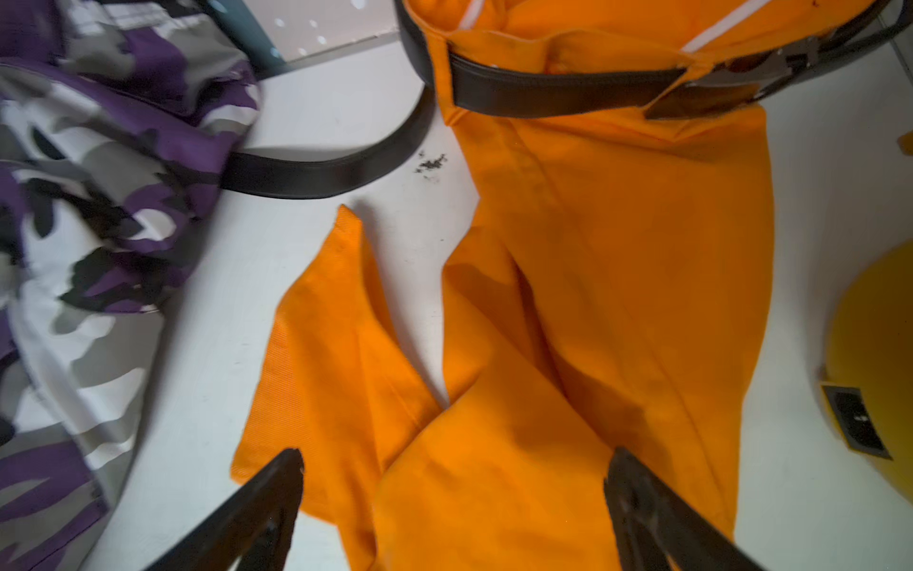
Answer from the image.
1. If I wanted my jaws lined up with the unpinned orange cloth trousers @ (x=607, y=278), how far would I slide sideways? Answer in cm.
right: 8.4 centimetres
2. Does the black belt @ (x=496, y=92) lie left or right of the jaws?
right
3. How far forward is the unpinned orange cloth trousers @ (x=607, y=278), measured from the fingertips along where the gripper points? Answer in cm.
9.9 centimetres
4. Quick check: fingertips to the black belt @ (x=496, y=92), along the approach axis, how far? Answer in cm.
15.0 centimetres
